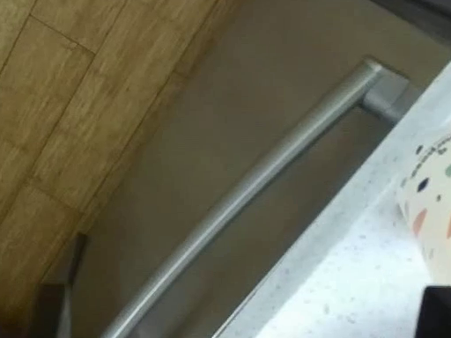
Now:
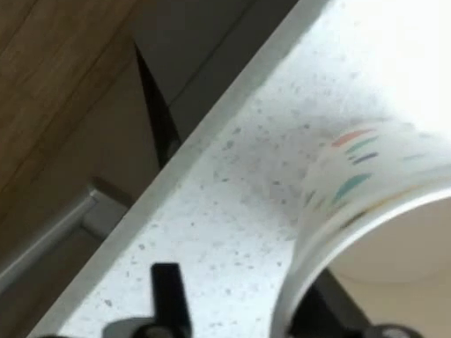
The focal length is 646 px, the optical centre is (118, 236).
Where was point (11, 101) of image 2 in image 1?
[150, 27]
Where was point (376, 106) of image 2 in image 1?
out of view
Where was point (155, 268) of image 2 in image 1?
moved
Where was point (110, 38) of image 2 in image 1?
out of view
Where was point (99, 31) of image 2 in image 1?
out of view
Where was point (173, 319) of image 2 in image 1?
on the gripper
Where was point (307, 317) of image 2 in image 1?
on the gripper
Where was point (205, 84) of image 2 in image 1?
out of view
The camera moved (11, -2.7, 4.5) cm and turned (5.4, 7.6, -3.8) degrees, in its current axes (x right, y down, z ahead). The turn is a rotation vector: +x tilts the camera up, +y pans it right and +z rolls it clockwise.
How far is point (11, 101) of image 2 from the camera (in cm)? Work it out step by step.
Same point in image 1: (150, 27)
Lens distortion: small
Without the rotation = (150, 27) rotated by (-5.4, -7.6, 3.8) degrees = (76, 92)
Parallax in x = 76 − 11 = 65 px
Pixels from centre = 76 − 118 = -42 px
Depth = (focal length × move right − pixels from centre × move ahead) ÷ parallax = (646 × 11 − (-42) × 4.5) ÷ 65 = (7106 − (-189)) ÷ 65 = 7295 ÷ 65 = 112.2 cm
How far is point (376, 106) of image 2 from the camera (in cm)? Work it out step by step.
Same point in image 1: out of view, so can't triangulate
Depth by eye ≈ 23.8 cm
